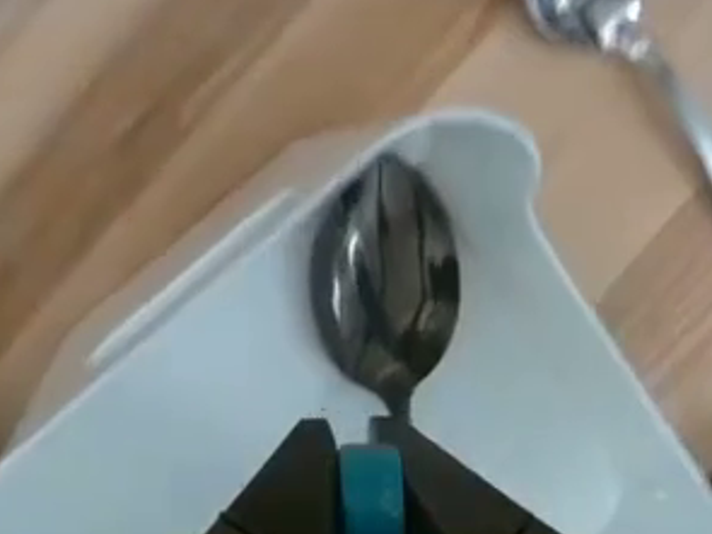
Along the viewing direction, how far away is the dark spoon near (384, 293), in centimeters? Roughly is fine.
22 cm
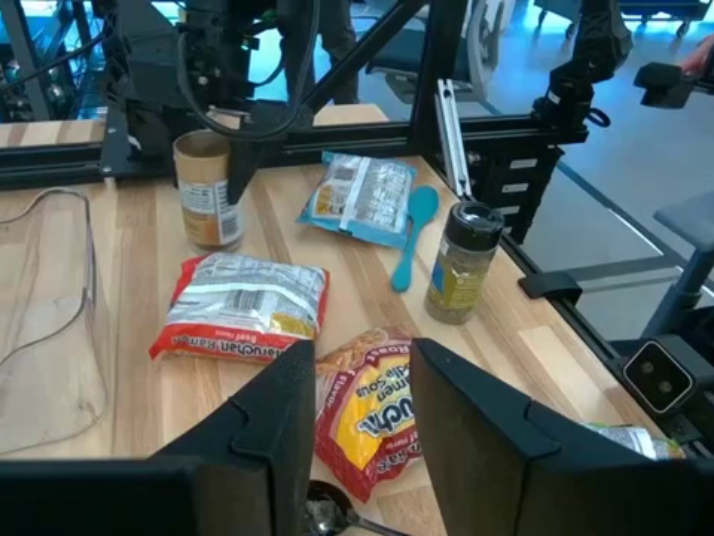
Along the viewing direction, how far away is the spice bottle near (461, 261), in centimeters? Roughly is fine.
40 cm
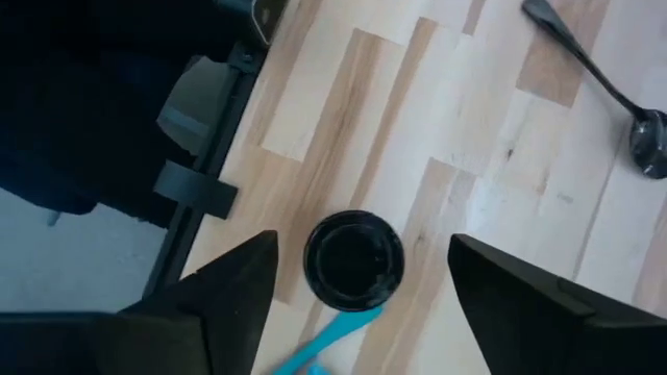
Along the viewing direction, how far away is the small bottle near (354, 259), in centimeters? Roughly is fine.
15 cm
